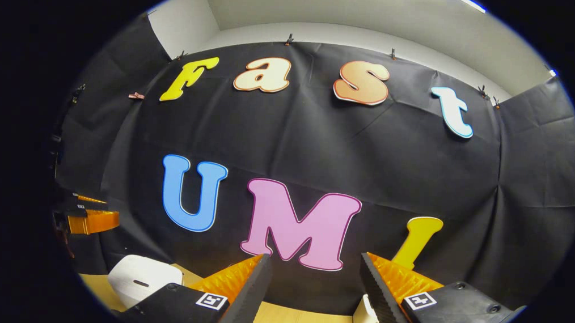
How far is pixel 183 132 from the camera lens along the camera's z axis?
65.0 centimetres

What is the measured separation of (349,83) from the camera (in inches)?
23.18

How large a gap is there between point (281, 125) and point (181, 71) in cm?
71.4

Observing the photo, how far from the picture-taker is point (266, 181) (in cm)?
55.3

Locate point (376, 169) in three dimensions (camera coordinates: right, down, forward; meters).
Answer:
(0.272, 0.025, 0.511)

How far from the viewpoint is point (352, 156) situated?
21.00 inches

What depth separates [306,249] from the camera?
0.511 m

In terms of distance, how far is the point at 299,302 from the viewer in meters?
0.535

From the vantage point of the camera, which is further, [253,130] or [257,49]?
[257,49]

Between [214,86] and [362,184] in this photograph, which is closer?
[362,184]

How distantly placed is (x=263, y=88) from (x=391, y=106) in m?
0.472

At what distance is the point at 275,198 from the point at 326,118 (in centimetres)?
33.1

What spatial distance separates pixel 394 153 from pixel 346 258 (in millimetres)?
425

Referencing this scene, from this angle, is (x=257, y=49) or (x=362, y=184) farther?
(x=257, y=49)

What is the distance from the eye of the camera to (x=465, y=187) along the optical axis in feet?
1.399

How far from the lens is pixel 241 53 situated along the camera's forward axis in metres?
0.708

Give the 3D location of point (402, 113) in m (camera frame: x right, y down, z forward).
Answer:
(0.394, -0.207, 0.524)
